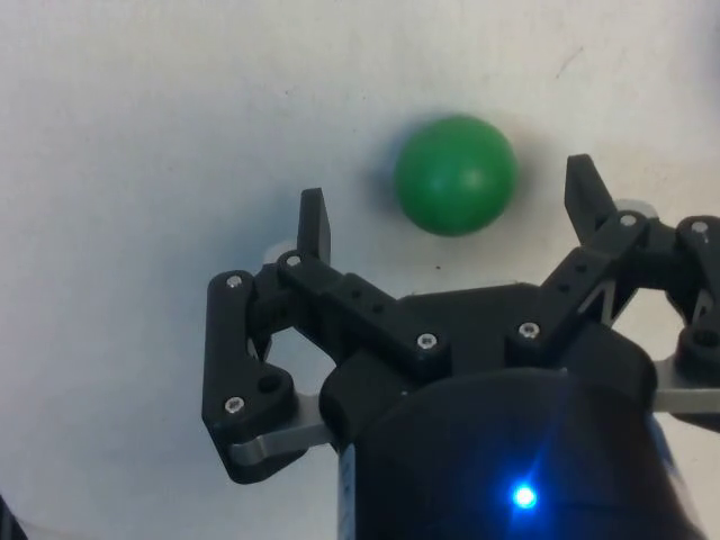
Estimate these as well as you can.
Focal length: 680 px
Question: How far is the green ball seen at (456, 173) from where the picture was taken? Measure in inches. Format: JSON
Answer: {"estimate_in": 9}

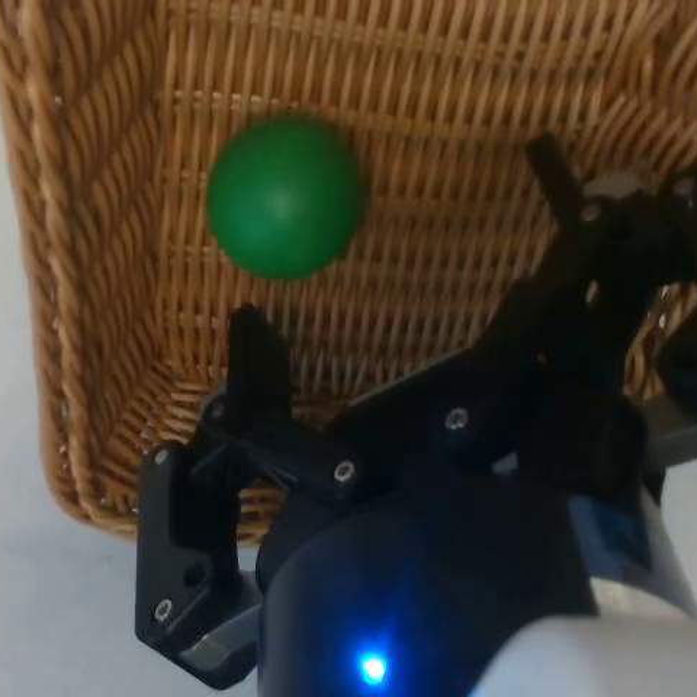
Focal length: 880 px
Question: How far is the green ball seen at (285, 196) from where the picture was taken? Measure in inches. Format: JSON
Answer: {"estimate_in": 9}

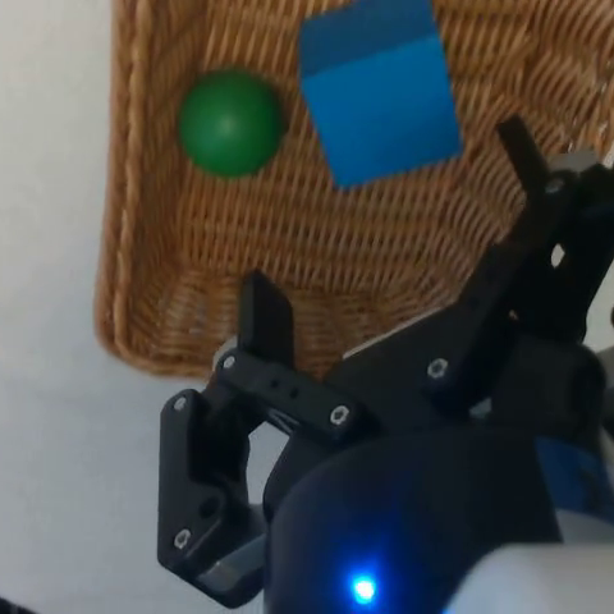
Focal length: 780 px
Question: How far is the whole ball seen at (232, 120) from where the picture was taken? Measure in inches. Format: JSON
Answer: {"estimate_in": 12}

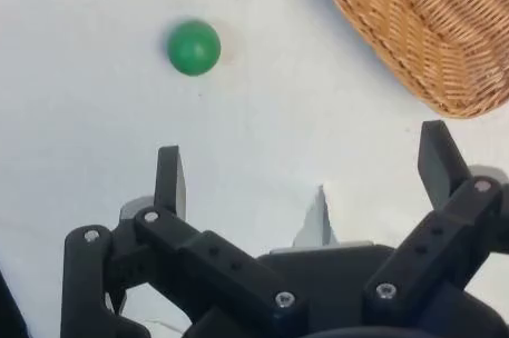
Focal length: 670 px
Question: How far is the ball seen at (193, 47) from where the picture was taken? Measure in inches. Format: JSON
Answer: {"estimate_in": 21}

